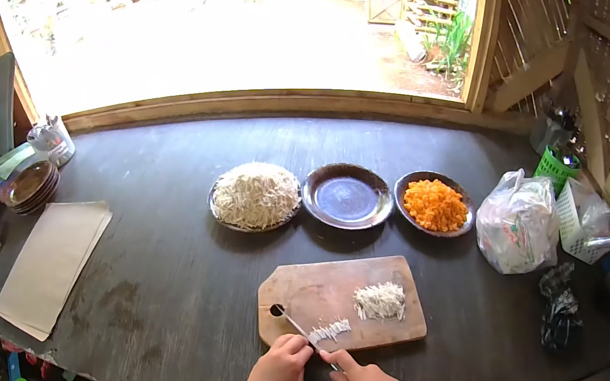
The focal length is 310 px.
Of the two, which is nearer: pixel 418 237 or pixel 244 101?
pixel 418 237

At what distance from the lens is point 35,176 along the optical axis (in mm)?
666

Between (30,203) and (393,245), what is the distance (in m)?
0.935

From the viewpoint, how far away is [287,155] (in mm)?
757

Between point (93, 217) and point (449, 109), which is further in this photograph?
point (449, 109)

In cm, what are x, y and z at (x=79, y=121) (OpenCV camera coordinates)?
(-84.3, -29.0, 91.9)

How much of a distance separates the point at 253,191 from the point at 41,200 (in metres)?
0.642

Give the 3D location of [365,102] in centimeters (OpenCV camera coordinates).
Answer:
(18.4, -26.1, 87.8)

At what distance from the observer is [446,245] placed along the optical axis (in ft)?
1.852

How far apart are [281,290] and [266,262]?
79 millimetres

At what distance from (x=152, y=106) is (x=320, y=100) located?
1.800ft

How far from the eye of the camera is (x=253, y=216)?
22.34 inches

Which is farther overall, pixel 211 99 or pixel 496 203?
pixel 211 99

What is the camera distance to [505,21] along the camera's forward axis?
752 mm

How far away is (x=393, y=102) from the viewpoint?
2.889 feet

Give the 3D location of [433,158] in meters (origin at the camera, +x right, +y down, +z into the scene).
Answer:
(0.349, -0.093, 0.779)

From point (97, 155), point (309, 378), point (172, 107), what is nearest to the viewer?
point (309, 378)

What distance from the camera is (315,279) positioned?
494mm

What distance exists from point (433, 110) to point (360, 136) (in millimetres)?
279

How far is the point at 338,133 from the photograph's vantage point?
0.844m

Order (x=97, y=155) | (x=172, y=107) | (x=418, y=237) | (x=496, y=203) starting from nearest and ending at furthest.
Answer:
(x=496, y=203)
(x=418, y=237)
(x=97, y=155)
(x=172, y=107)

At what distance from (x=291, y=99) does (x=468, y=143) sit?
0.555 meters

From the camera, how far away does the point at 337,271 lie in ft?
1.669
